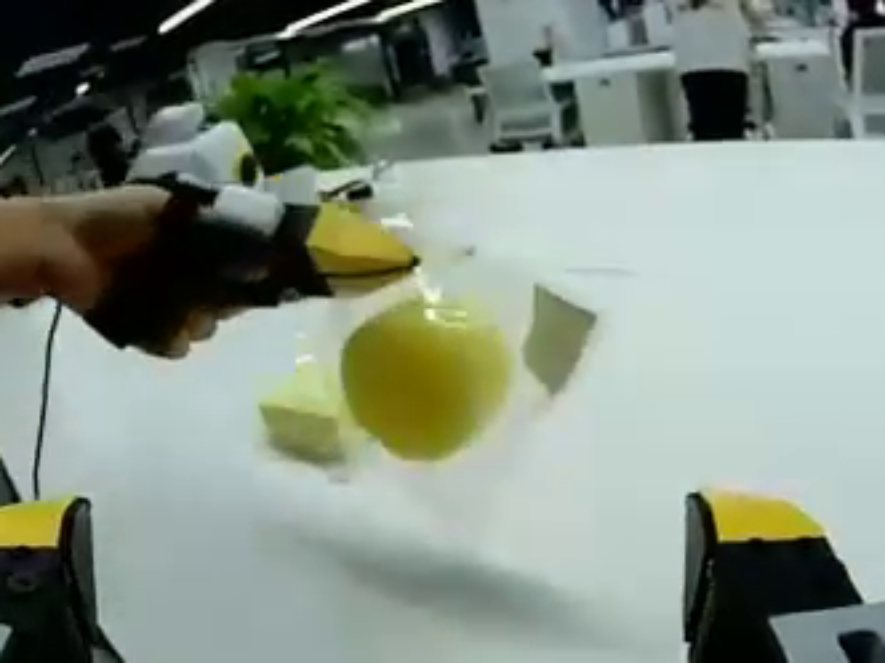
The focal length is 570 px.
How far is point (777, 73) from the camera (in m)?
2.297
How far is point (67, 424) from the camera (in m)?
0.558
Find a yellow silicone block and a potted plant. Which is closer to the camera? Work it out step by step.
Yellow silicone block: pixel (307, 411), depth: about 40.8 cm
Potted plant: pixel (302, 118), depth: about 97.8 cm
Compare the depths: 40.8 < 97.8
Closer: yellow silicone block
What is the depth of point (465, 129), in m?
5.098
